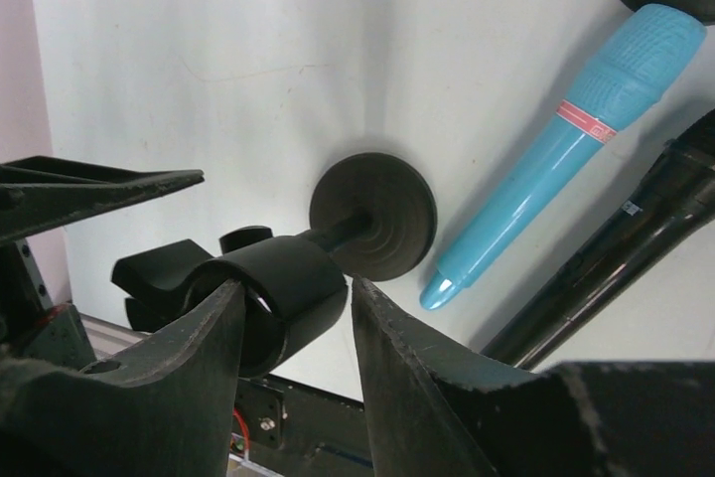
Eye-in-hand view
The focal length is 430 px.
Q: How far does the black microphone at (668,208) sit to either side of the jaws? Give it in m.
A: Right by 0.212 m
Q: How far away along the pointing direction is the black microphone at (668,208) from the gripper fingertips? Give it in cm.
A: 8.6 cm
